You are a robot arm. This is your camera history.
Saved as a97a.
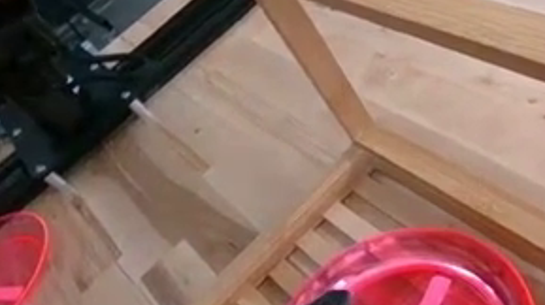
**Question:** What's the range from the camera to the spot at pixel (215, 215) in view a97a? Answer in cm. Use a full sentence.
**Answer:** The image puts the spot at pixel (215, 215) in view a97a at a depth of 50.4 centimeters.

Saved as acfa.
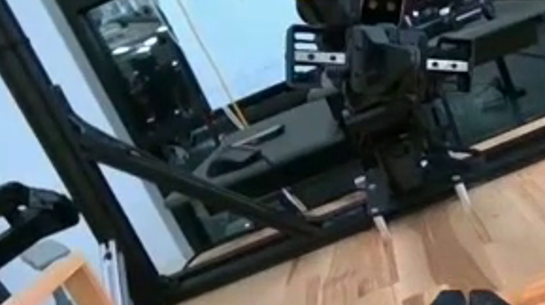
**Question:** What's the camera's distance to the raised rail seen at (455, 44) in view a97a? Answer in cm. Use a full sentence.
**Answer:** Measured from the camera, the raised rail seen at (455, 44) in view a97a is 21.5 centimeters away.

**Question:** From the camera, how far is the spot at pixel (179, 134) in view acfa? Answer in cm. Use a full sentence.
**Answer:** The z-distance from the camera to the spot at pixel (179, 134) in view acfa is 389.0 centimeters.

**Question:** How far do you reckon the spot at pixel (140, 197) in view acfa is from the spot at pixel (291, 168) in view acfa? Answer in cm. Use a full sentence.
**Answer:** Measured point to point, the spot at pixel (140, 197) in view acfa and the spot at pixel (291, 168) in view acfa are 276.0 centimeters apart.

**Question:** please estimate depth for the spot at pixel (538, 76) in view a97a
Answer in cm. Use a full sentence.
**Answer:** The camera sees the spot at pixel (538, 76) in view a97a at a depth of 18.6 centimeters.

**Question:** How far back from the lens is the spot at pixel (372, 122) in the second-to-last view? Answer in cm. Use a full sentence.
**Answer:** The camera is separated from the spot at pixel (372, 122) in the second-to-last view by 43.5 centimeters.

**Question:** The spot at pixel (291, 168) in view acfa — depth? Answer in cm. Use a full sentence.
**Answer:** The estimated depth of the spot at pixel (291, 168) in view acfa from the camera is 114.1 centimeters.

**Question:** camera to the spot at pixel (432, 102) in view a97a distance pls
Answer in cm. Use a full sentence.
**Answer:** The spot at pixel (432, 102) in view a97a is at a depth of 45.6 centimeters.

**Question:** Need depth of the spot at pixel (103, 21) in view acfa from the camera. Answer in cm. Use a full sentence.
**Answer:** The depth of the spot at pixel (103, 21) in view acfa is 390.9 centimeters.

